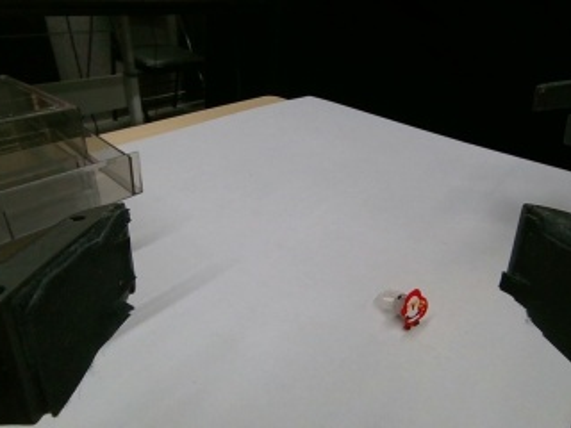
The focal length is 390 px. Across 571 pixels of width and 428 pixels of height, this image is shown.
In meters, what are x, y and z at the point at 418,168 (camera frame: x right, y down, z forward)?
(0.170, -0.058, 0.489)

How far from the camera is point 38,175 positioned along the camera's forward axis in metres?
0.271

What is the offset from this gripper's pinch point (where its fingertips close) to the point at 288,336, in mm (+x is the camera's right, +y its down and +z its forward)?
(-10, 72, 138)

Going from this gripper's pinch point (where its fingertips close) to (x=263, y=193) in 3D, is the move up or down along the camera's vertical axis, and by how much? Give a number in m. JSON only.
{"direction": "up", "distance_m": 0.029}

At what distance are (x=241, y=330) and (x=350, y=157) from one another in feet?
1.027

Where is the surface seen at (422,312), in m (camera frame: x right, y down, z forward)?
(0.094, 0.068, 0.265)

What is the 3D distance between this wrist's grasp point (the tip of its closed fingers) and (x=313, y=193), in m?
0.304

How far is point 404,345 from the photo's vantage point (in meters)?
0.251

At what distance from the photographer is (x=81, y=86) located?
143.0cm

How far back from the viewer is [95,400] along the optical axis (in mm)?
206

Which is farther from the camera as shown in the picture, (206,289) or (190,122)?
(190,122)

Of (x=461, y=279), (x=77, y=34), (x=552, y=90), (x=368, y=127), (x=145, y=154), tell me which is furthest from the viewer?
(x=77, y=34)

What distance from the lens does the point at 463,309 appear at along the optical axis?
28.1cm

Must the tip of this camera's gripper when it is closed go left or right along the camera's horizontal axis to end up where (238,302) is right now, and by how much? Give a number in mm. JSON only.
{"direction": "left", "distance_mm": 46}

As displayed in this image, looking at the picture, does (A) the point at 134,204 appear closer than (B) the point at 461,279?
No

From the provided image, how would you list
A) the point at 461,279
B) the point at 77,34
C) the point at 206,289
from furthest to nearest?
the point at 77,34 → the point at 461,279 → the point at 206,289

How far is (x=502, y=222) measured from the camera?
1.281 ft

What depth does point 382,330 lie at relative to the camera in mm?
260

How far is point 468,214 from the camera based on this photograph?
1.304 ft

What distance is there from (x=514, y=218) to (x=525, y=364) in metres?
0.199

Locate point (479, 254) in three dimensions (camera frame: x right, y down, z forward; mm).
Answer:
(173, 36, 341)

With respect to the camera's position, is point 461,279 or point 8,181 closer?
point 8,181

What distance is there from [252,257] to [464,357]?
169 mm

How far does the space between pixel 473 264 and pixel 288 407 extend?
0.680 ft

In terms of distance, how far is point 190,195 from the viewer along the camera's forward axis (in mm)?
395

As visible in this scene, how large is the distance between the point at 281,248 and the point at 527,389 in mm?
196

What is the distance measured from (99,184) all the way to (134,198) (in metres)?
0.148
